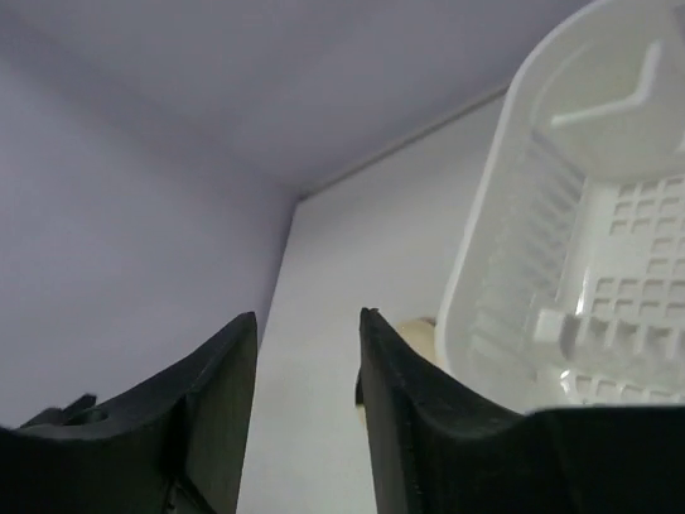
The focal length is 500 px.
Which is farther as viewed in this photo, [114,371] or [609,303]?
[114,371]

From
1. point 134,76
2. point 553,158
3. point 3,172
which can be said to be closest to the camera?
point 553,158

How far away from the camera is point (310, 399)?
0.75m

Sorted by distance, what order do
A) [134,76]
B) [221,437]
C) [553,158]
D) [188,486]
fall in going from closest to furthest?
1. [188,486]
2. [221,437]
3. [553,158]
4. [134,76]

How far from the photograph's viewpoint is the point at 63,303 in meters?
0.76

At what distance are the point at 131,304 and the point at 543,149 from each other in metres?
0.67

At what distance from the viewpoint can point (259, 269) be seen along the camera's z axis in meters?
1.02

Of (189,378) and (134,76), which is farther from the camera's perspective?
(134,76)

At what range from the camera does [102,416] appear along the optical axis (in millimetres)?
74

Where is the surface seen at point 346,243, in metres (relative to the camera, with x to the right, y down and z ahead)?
(0.006, -0.024, 0.862)

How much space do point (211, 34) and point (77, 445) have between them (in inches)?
33.20

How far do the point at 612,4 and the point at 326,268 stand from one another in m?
0.57

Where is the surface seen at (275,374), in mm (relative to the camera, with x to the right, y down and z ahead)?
(-115, 201, 851)

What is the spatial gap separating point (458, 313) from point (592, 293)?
17.8cm

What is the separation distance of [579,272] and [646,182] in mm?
106

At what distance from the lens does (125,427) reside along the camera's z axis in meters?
0.07

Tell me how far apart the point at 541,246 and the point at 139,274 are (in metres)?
0.65

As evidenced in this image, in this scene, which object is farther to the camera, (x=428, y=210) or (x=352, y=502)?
(x=428, y=210)

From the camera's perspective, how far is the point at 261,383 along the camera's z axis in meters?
0.87

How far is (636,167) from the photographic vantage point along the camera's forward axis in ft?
1.59

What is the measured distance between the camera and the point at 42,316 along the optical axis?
2.397 ft

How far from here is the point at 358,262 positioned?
81.3 centimetres

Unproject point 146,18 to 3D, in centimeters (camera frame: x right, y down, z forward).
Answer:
(-30.8, -37.5, 76.9)
